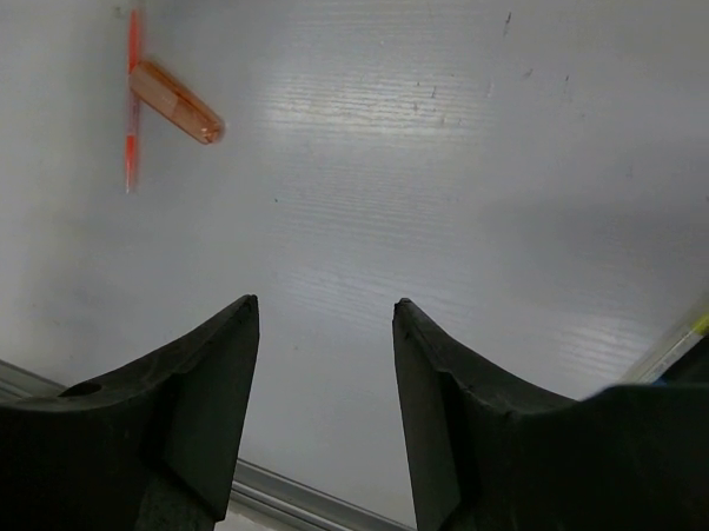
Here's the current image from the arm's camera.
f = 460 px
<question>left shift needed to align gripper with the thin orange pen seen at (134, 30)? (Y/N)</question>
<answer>Y.</answer>
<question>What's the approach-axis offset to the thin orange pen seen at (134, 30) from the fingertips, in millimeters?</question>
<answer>Roughly 272mm.</answer>
